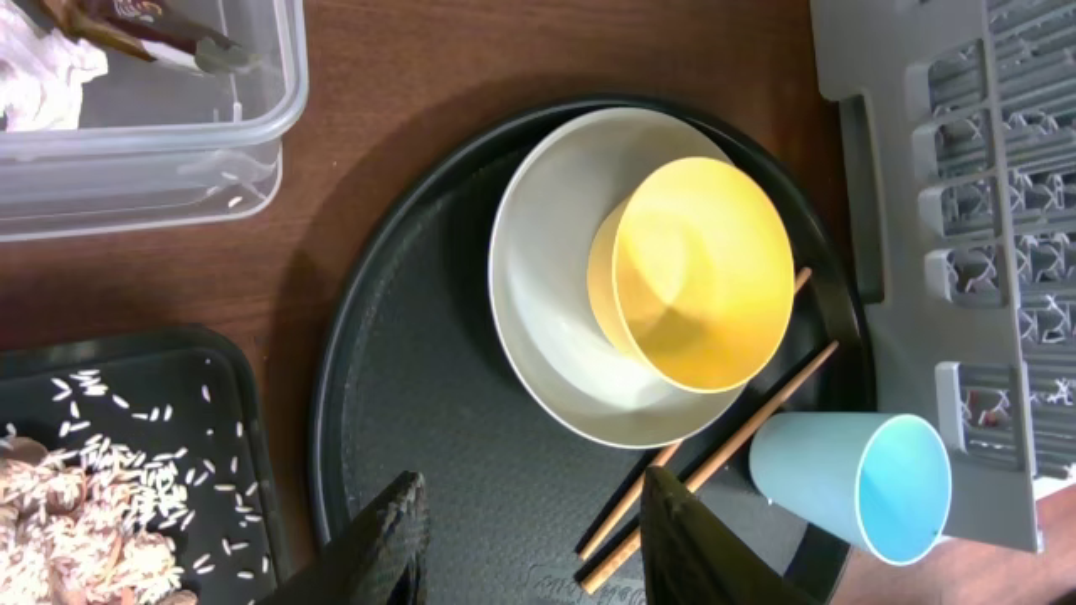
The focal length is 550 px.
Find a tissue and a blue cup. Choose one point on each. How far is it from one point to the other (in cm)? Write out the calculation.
Tissue: pixel (51, 64), depth ~ 20.2 cm
Blue cup: pixel (849, 468), depth ~ 28.0 cm
Difference in the image plane ~ 38.4 cm
Depth difference = 28.0 - 20.2 = 7.8 cm
Straight-line distance = sqrt(difference in the image plane**2 + depth difference**2) = sqrt(38.4**2 + 7.8**2) = 39.2 cm
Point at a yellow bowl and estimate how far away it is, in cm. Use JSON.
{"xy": [690, 268], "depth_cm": 33.2}
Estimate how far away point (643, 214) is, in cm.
31.8
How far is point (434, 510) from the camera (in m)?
0.27
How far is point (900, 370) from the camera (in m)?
0.37
